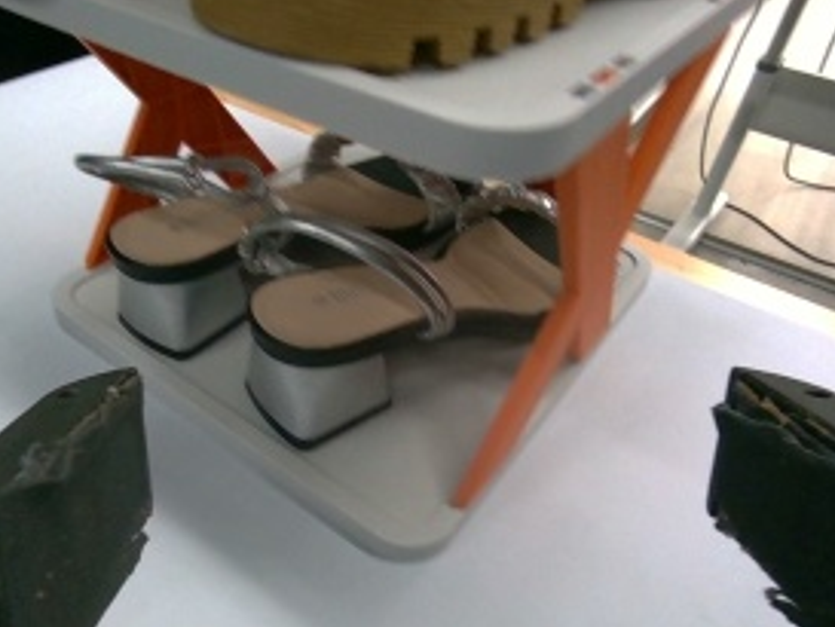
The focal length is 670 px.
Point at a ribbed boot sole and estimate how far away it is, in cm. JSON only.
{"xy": [389, 32], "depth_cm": 15.3}
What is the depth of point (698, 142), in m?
1.92
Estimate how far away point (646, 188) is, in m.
0.25
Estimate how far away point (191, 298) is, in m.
0.30
